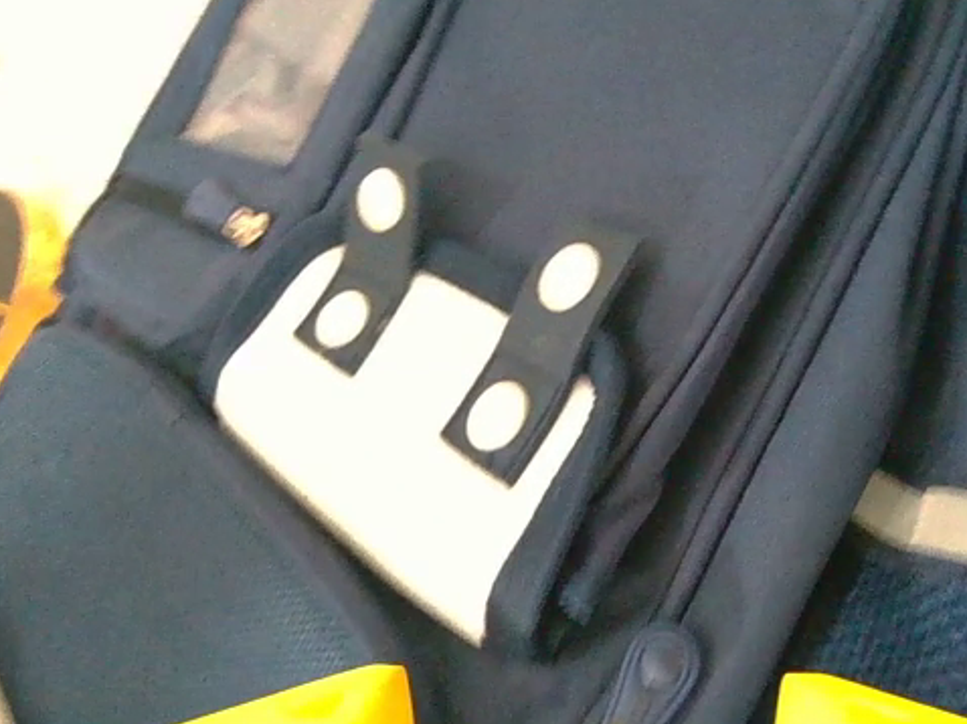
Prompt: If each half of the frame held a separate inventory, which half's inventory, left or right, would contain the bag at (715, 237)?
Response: right

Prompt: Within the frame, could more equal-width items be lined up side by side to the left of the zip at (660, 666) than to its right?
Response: yes

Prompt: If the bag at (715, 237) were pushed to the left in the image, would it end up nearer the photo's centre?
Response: yes

